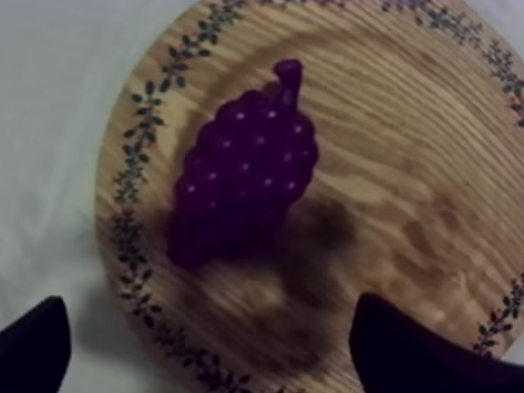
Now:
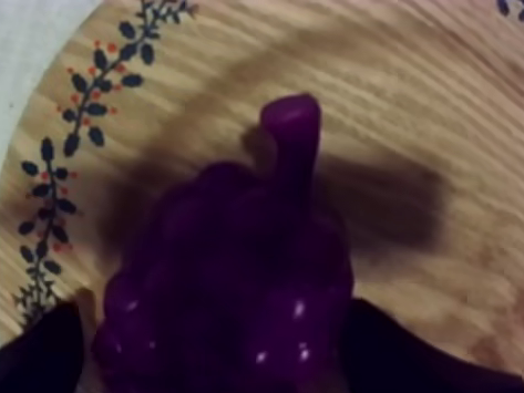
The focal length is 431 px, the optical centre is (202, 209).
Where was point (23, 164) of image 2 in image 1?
[133, 95]
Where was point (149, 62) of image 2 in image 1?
[214, 43]
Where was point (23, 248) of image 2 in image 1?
[125, 146]
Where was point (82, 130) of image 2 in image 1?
[172, 78]
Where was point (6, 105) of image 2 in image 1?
[118, 63]
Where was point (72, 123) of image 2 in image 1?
[166, 73]
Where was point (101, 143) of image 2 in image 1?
[183, 86]
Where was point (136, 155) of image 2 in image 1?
[202, 94]
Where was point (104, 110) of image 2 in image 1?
[186, 67]
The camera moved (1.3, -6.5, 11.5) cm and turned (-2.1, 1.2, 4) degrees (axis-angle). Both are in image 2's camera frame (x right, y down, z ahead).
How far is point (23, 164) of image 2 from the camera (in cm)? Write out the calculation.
Same point in image 1: (133, 95)
Lens distortion: too large to triangulate
Depth ≈ 16.1 cm
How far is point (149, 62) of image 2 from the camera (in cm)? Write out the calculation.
Same point in image 1: (214, 43)
Lens distortion: too large to triangulate
Depth ≈ 15.0 cm
